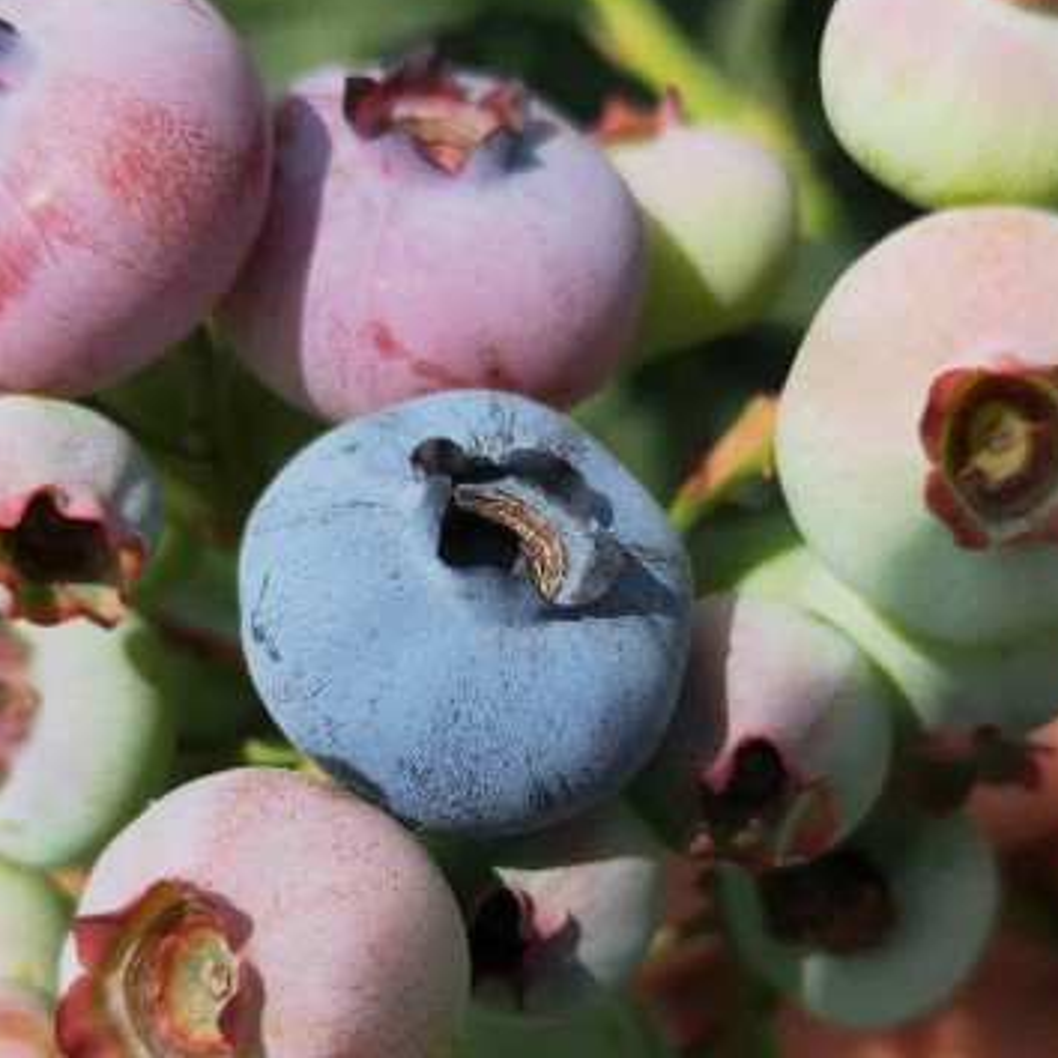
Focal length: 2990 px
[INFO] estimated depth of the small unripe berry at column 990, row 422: 10.0 centimetres
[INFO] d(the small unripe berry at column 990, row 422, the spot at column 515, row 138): 2.0 centimetres
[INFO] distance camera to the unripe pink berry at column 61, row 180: 10.2 centimetres
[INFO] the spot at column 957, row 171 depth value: 10.7 centimetres
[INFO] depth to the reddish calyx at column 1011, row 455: 10.0 centimetres
